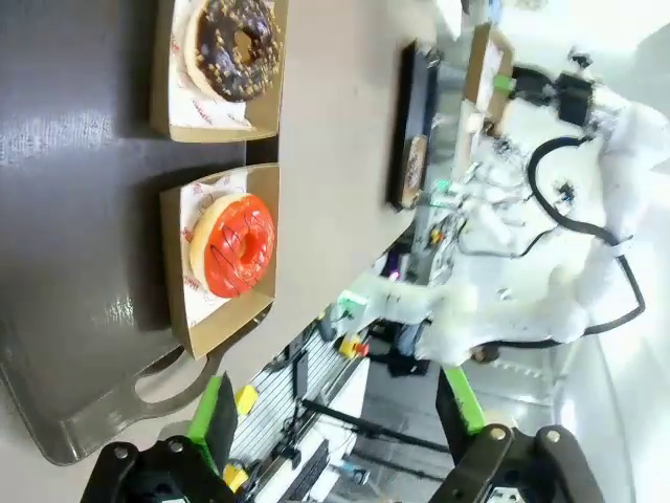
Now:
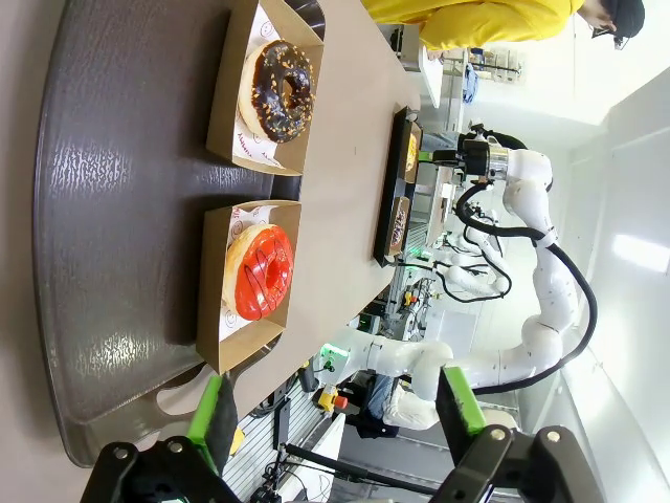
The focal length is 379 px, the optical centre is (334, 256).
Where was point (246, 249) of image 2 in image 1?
[213, 226]
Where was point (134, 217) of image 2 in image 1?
[76, 214]
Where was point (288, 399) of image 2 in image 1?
[305, 352]
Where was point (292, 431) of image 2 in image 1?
[312, 382]
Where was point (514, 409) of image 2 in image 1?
[541, 350]
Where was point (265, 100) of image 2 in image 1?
[213, 59]
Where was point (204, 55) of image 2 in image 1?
[137, 22]
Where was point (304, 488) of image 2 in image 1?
[325, 440]
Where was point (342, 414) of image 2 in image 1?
[366, 359]
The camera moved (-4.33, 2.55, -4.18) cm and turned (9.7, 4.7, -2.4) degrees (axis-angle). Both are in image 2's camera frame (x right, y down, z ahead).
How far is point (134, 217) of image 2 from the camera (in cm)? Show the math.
In image 1: (76, 214)
Lens distortion: too large to triangulate
Estimated depth ≈ 22.9 cm
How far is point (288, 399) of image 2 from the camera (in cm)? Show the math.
In image 1: (305, 352)
Lens distortion: too large to triangulate
Estimated depth ≈ 93.4 cm
